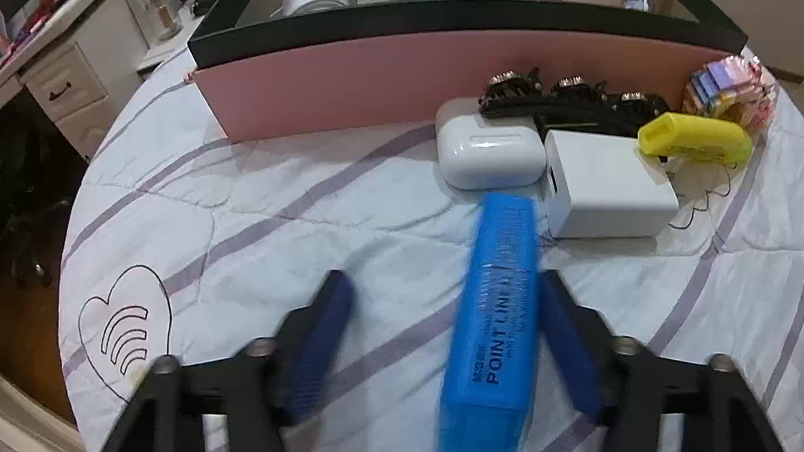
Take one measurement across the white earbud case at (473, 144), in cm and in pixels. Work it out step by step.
Physical size ~ 4.0 cm
Edge pixels: (436, 147), (540, 139)
Size in the image = sqrt((540 - 436)**2 + (147 - 139)**2) = 104 px
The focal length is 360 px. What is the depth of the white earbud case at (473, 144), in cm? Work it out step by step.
Depth = focal length * physical size / size in the image = 360 * 4.0 / 104 = 13.8 cm
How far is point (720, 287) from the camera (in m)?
0.111
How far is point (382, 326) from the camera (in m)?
0.107
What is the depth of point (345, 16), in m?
0.115
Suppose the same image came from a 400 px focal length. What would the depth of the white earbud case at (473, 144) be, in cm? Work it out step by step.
Depth = focal length * physical size / size in the image = 400 * 4.0 / 104 = 15.4 cm
